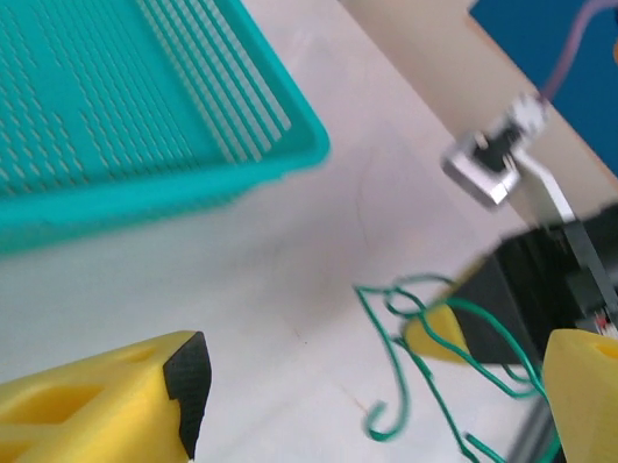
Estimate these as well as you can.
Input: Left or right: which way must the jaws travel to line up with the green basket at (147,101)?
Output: left
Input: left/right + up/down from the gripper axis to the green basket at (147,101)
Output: left: 8.0 inches and down: 1.5 inches
